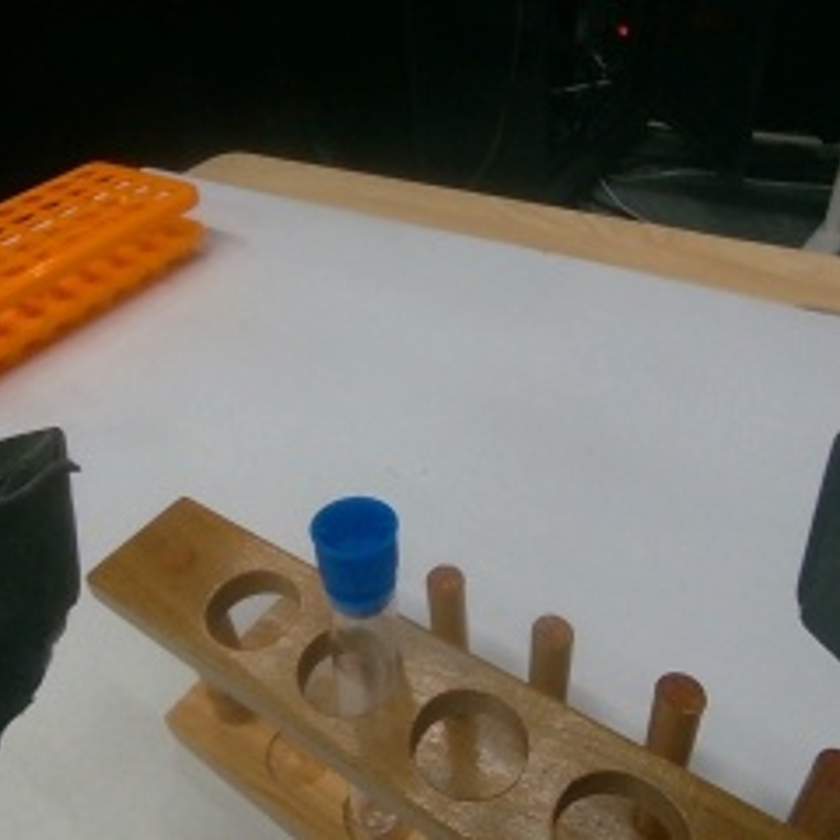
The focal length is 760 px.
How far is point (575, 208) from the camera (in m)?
1.879
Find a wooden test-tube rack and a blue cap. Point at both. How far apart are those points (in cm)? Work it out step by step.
Wooden test-tube rack: at (477, 757), depth ≈ 16.2 cm
Blue cap: at (351, 530), depth ≈ 14.1 cm
Offset in the image plane ≈ 5.9 cm
Depth offset = 16.2 − 14.1 = 2.1 cm
Total distance = √(offset in the image plane² + depth offset²) = √(5.9² + 2.1²) = 6.3 cm
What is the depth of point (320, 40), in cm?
158.6
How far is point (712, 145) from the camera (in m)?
1.676
